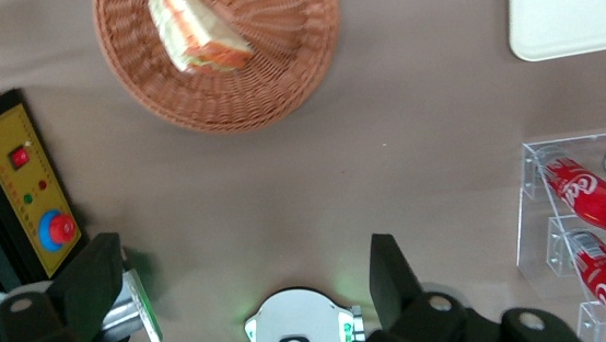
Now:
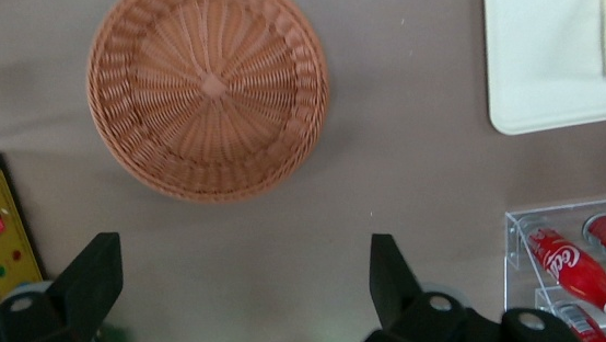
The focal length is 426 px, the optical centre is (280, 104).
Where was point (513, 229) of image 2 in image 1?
[530, 160]
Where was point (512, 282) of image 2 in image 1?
[527, 212]
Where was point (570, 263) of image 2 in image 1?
[586, 190]
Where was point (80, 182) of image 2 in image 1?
[96, 116]
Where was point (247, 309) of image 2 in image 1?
[263, 237]
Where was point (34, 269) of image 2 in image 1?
[60, 197]
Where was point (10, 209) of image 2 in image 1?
[33, 142]
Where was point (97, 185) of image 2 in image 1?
[113, 119]
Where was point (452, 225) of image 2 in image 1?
[467, 155]
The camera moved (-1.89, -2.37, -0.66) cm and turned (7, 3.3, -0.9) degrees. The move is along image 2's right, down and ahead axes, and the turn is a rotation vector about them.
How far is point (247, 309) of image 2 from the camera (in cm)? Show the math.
In image 1: (263, 237)
Lens distortion: small
Corrected for the turn = (263, 237) rotated by (-7, -3.3, 0.9) degrees = (234, 297)
Parallax in x = 234 - 247 = -13 px
Pixels from centre = 234 - 280 = -46 px
Depth = (focal length * move right - pixels from centre * move ahead) / parallax = (426 * (-1.89) - (-46) * (-0.66)) / (-13) = (-805.14 - 30.36) / (-13) = -835.5 / (-13) = 64.3 cm
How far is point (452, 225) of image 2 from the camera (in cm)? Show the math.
In image 1: (467, 155)
Lens distortion: small
Corrected for the turn = (467, 155) rotated by (-7, -3.3, 0.9) degrees = (441, 210)
Parallax in y = 210 - 225 = -15 px
Pixels from centre = 210 - 104 = 106 px
Depth = (focal length * move down - pixels from centre * move ahead) / parallax = (426 * (-2.37) - 106 * (-0.66)) / (-15) = (-1009.62 - (-69.96)) / (-15) = -939.66 / (-15) = 62.6 cm
